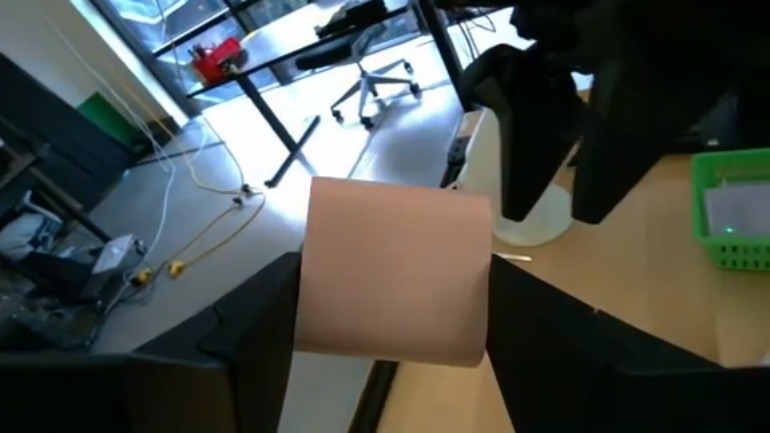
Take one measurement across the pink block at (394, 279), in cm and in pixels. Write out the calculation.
Real size ≈ 4.1 cm
Endpoints: (388, 360), (403, 186)
Apparent size = sqrt((403 - 388)^2 + (360 - 186)^2) = 175 px
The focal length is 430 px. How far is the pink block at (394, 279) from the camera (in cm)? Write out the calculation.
Depth = focal length * real size / apparent size = 430 * 4.1 / 175 = 10.1 cm
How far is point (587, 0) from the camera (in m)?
0.182
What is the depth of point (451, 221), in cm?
10.0
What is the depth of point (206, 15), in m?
4.087
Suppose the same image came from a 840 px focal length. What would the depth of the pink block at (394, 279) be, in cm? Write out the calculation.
Depth = focal length * real size / apparent size = 840 * 4.1 / 175 = 19.7 cm
